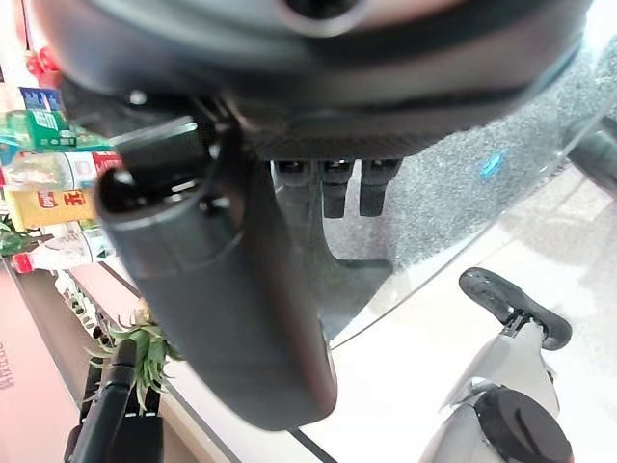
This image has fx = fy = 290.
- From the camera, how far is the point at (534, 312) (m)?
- 0.509 m
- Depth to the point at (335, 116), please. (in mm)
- 50 mm
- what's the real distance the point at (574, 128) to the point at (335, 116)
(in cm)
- 55.7 cm
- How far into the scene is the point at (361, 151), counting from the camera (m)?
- 0.067 m
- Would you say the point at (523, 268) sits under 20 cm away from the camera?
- No
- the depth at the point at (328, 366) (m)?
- 0.096 m
